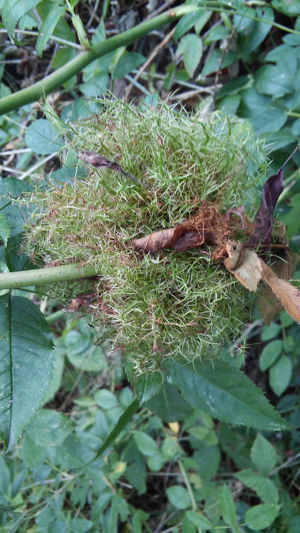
Input: Which of the green leaflet located at x=226, y=395 and the mossy rose gall located at x=144, y=207 is at the greater distance from the camera?
Output: Probably the green leaflet.
Input: The withered purple leaf located at x=269, y=206 is how far from the camera in cm?
Output: It's 10.2cm away.
Input: Taking depth into account, what's the distance between the mossy rose gall located at x=144, y=207 and the withered purple leaf located at x=269, y=206 in cm?
Output: ~2.8cm
Input: How far does the spot at x=190, y=229 lie from the point of view of this shot in cm?
Output: Roughly 9.8cm from the viewpoint.
Input: Determine the distance from the green leaflet located at x=226, y=395 to the dried yellow leaf located at x=244, y=266. [cm]
Output: Roughly 4.9cm.
Input: Distance between the spot at x=192, y=321 and the spot at x=190, y=229 please
[cm]
Output: Estimated: 2.0cm.
Input: Work out how far the dried yellow leaf located at x=244, y=266 is from the camera's viewpoint. [cm]
Output: About 9.8cm from the camera.
Input: I want to know how far the spot at x=54, y=245 is from the camera. [cm]
Output: I'd estimate 10.6cm.
